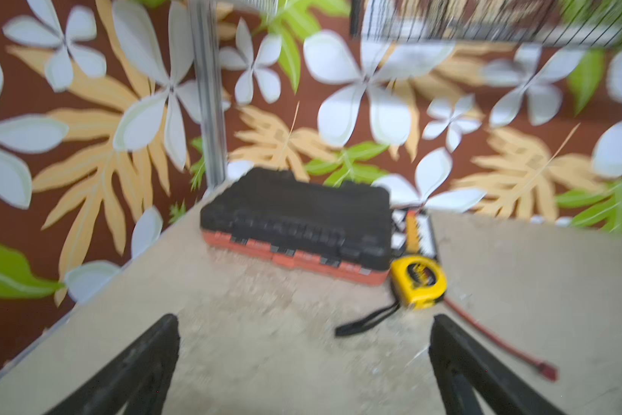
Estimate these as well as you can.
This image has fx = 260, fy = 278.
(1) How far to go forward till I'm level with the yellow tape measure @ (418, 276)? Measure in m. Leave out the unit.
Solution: 0.165
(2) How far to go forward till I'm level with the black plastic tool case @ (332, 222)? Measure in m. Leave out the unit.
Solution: 0.224
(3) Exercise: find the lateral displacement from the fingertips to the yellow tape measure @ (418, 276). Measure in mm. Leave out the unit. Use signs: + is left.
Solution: -140
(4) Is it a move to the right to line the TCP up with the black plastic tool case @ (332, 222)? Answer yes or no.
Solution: Yes.
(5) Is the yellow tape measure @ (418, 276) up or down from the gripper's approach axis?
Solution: down
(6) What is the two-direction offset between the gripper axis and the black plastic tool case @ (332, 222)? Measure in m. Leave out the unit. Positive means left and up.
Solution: -0.042, -0.108
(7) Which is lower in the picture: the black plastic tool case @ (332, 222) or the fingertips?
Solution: The fingertips.
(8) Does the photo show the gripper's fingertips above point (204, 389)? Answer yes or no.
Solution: Yes.
